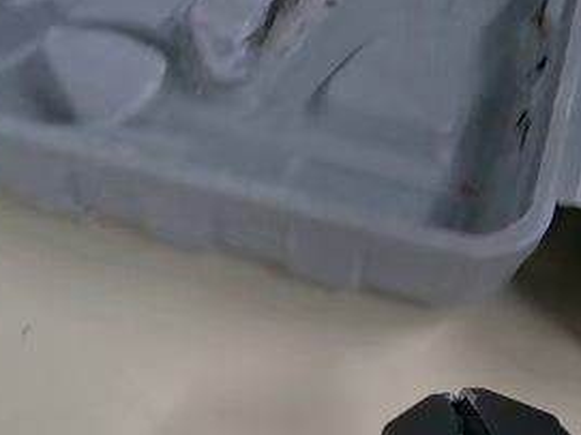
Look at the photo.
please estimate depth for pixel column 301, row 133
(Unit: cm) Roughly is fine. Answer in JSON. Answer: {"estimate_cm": 16}
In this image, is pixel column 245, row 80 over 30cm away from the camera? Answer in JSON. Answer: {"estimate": false}
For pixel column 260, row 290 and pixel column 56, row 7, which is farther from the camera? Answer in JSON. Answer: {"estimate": "pixel column 56, row 7"}
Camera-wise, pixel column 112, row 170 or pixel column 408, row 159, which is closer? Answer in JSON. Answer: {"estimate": "pixel column 112, row 170"}
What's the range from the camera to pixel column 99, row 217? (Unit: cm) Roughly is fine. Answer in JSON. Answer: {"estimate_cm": 15}
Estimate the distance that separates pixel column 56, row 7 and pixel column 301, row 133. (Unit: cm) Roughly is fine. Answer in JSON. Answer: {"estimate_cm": 6}
